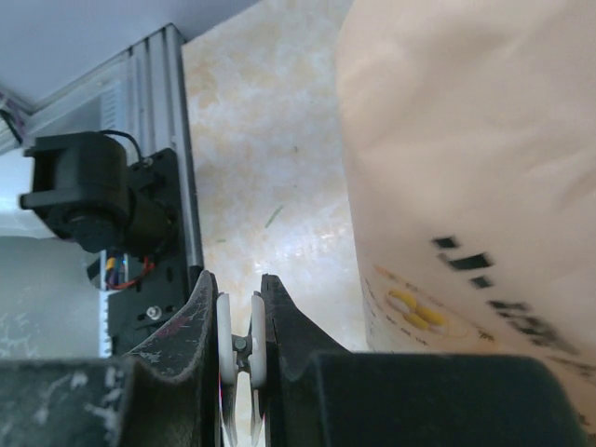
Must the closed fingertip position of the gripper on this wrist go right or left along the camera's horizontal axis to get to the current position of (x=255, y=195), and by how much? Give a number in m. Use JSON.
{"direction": "left", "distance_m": 0.025}

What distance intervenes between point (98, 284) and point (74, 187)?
17.6cm

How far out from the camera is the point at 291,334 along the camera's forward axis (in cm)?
9.0

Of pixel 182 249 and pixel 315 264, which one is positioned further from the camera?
pixel 182 249

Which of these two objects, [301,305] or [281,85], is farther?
[281,85]

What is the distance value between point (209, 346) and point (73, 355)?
16.38 inches

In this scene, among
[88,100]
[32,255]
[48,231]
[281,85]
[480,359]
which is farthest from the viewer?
[88,100]

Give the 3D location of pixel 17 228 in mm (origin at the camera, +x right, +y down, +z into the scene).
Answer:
(-227, 4, 304)

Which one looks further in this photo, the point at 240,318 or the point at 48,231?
the point at 240,318

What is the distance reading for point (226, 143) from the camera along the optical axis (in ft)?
1.437

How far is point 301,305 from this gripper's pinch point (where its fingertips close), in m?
0.206

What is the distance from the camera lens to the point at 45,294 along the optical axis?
0.461 m

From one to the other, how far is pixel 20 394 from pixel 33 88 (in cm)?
71.0

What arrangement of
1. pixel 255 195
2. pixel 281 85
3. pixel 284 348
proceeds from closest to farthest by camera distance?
pixel 284 348 < pixel 255 195 < pixel 281 85

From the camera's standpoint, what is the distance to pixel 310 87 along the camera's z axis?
420 millimetres

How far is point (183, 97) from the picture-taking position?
49.6cm

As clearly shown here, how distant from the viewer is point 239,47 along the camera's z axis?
18.96 inches

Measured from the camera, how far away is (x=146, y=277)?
406 millimetres

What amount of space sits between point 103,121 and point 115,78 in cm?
7.2

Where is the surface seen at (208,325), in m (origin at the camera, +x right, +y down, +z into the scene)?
(-0.021, 0.024, 0.093)

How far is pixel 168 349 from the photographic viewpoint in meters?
0.078

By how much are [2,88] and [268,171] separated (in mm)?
473

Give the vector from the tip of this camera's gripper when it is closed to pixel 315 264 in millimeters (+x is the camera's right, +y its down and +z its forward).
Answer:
(32, 14, 206)

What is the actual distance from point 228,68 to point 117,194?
23.3 cm

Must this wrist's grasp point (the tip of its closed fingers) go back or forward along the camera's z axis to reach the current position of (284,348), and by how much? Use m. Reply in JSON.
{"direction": "back", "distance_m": 0.067}

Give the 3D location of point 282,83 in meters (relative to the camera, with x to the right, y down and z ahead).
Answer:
(-0.018, -0.151, 0.437)

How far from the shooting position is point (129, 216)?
36.0 cm
